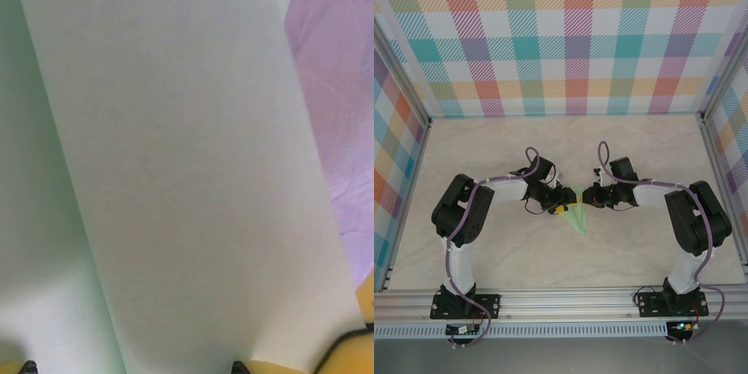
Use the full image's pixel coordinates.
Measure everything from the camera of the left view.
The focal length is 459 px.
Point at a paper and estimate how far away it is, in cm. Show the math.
Position in the image: (148, 163)
Edges: (83, 219), (318, 153)
Span in pixels = sqrt((318 - 83)^2 + (219 - 153)^2) = 244 px
Real span: about 4.6 cm
Depth = focal length * real span / span in pixels = 459 * 4.6 / 244 = 8.7 cm
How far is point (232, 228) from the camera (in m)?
0.08
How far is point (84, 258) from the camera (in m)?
0.09
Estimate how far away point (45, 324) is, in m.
0.09
